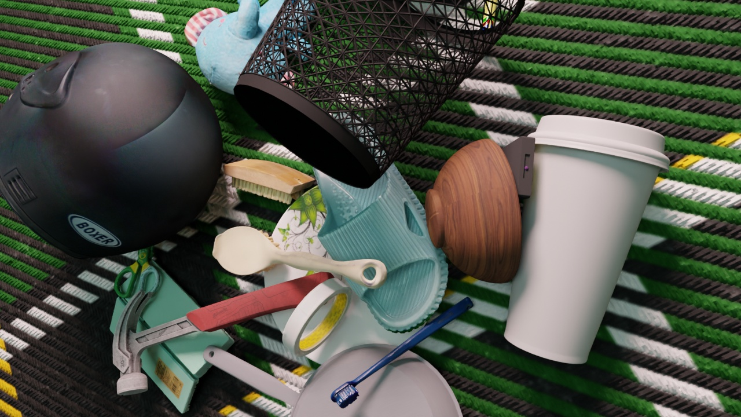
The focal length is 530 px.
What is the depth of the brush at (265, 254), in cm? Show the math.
Edge pixels: (212, 251), (386, 268)
Actual span across the view ≈ 19.3 cm
Span in pixels = √((386 − 212)² + (268 − 251)²) = 175 px
Distance = focal length × actual span / span in pixels = 530 × 19.3 / 175 = 58.5 cm
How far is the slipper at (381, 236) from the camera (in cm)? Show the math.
Edge pixels: (317, 169), (422, 325)
Actual span across the view ≈ 21.1 cm
Span in pixels = √((422 − 317)² + (325 − 169)²) = 188 px
Distance = focal length × actual span / span in pixels = 530 × 21.1 / 188 = 59.5 cm
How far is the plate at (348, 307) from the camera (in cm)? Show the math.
Edge pixels: (300, 196), (395, 346)
Actual span across the view ≈ 21.7 cm
Span in pixels = √((395 − 300)² + (346 − 196)²) = 178 px
Distance = focal length × actual span / span in pixels = 530 × 21.7 / 178 = 64.6 cm
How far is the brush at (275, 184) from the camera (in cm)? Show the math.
Edge pixels: (225, 164), (307, 189)
Actual span across the view ≈ 11.4 cm
Span in pixels = √((307 − 225)² + (189 − 164)²) = 86 px
Distance = focal length × actual span / span in pixels = 530 × 11.4 / 86 = 70.3 cm
